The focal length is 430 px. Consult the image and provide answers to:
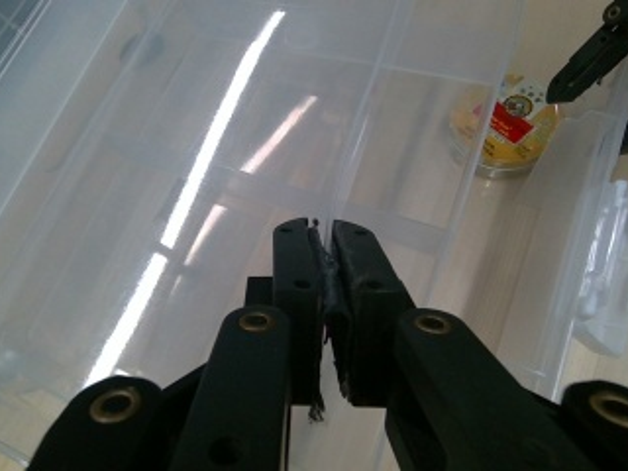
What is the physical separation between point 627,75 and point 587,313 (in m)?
0.12

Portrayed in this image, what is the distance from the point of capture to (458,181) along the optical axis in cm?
31.1

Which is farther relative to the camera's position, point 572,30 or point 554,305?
point 572,30

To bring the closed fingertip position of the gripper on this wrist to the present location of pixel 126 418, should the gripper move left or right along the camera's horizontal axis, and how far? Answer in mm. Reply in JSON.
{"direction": "left", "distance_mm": 27}

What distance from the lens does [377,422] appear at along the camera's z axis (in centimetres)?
24.5

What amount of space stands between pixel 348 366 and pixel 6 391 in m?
0.27

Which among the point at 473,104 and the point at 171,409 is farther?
the point at 473,104

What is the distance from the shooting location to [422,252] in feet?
0.96

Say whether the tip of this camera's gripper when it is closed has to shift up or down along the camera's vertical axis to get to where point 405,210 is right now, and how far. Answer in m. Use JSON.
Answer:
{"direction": "up", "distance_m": 0.025}

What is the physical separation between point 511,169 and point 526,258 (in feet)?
0.19

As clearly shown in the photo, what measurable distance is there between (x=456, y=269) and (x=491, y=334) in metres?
0.05

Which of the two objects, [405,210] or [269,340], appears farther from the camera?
[405,210]

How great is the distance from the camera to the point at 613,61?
21.9 cm

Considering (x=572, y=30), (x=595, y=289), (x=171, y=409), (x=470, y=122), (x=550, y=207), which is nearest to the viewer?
(x=171, y=409)

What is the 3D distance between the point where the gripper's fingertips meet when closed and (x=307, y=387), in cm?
3.9

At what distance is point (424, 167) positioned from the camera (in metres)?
0.32

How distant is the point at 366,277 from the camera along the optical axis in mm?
86

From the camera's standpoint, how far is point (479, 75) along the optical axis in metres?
0.32

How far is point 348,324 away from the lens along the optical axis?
0.279 ft

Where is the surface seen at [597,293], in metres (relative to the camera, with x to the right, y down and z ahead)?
(0.117, 0.024, 0.184)

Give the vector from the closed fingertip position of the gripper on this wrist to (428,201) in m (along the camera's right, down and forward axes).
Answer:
(0.079, -0.032, 0.195)

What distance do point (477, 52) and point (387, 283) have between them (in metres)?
0.31

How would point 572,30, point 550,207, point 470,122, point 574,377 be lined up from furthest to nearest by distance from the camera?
point 572,30 > point 470,122 > point 550,207 > point 574,377

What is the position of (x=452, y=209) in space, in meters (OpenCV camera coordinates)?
(0.095, -0.018, 0.302)

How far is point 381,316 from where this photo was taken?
0.08 m

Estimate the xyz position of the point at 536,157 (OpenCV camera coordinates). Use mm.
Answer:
(142, -50, 281)

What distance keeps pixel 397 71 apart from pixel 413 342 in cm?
30.3
